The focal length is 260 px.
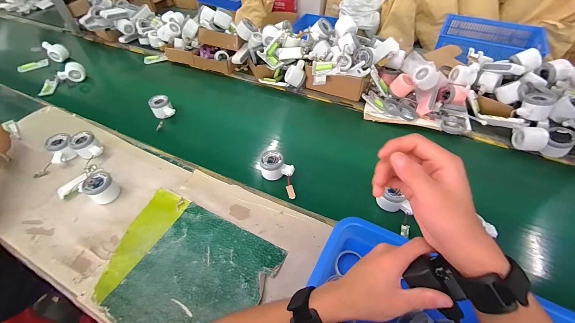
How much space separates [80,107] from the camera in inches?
40.38

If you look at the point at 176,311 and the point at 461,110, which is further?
the point at 461,110

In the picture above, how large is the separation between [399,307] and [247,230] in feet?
1.12

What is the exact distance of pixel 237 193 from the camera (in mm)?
597

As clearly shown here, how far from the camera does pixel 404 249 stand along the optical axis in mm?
276

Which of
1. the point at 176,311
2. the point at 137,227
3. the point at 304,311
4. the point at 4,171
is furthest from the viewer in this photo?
the point at 4,171

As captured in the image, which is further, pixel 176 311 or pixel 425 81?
pixel 425 81

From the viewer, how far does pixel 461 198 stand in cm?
22.1

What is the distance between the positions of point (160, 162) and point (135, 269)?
10.84 inches

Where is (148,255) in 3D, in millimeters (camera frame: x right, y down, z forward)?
(-273, 186, 509)

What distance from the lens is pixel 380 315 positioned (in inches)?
10.31

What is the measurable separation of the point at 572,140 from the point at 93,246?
109.4 cm

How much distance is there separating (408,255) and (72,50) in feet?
5.73

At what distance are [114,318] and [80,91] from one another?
937 millimetres

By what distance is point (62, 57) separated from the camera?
3.405 ft

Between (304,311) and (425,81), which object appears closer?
(304,311)

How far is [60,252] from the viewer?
1.687 ft

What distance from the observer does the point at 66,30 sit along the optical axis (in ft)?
4.09

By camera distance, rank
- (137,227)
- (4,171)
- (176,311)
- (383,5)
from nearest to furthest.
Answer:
(176,311) → (137,227) → (4,171) → (383,5)

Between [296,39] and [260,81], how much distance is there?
181 millimetres

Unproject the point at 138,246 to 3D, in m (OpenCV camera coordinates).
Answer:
(-0.302, 0.171, 0.522)

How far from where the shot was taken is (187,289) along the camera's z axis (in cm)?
46.8

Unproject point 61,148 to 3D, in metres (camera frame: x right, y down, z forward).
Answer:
(-0.575, -0.033, 0.656)
